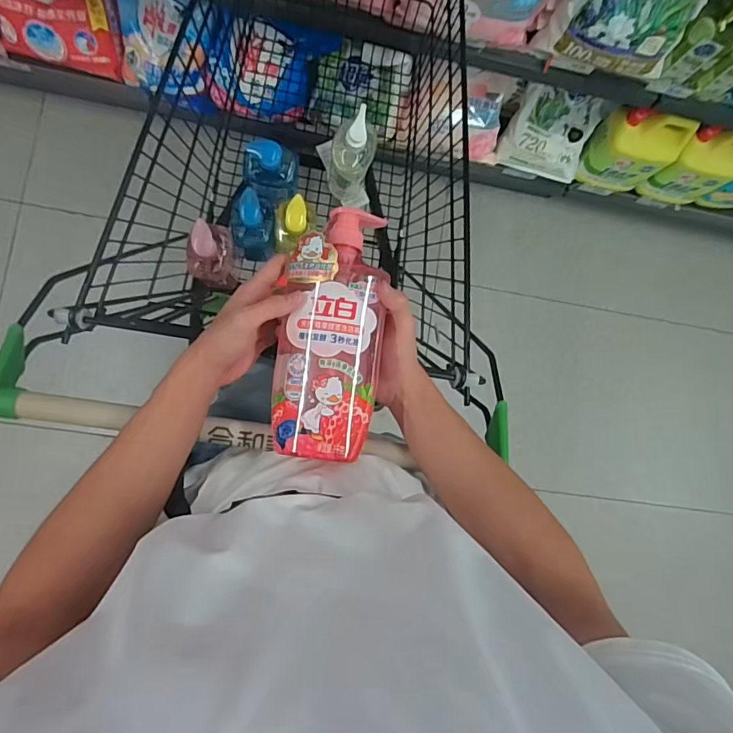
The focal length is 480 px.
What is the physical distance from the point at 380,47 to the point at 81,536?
3.540ft

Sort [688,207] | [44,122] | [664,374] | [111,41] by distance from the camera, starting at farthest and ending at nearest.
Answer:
[664,374], [688,207], [44,122], [111,41]

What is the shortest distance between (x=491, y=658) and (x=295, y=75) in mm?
1232

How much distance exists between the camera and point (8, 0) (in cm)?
114.4

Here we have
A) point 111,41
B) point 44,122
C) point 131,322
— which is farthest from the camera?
point 44,122

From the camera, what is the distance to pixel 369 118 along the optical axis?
1.105 meters

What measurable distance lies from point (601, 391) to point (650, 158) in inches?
28.95

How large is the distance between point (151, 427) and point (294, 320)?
0.515ft

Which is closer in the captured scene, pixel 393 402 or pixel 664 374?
pixel 393 402

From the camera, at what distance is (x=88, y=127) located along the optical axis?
1.495 m

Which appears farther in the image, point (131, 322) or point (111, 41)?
point (111, 41)

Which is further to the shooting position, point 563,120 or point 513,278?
point 513,278

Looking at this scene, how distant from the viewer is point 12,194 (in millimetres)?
1353

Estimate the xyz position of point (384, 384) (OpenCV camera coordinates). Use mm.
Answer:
(18, 18, 489)

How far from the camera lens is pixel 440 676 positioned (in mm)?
216

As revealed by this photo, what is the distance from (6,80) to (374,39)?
3.569ft

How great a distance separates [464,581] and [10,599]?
1.045ft

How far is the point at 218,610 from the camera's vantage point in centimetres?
24.6

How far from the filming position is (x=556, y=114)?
130.0cm

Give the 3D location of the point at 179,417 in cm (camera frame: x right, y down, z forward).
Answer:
(-16.9, 4.6, 43.6)

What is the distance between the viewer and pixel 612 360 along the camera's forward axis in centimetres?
160.8

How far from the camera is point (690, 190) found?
1.444 metres

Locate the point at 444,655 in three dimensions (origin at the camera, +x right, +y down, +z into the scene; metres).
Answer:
(0.037, 0.135, 0.226)
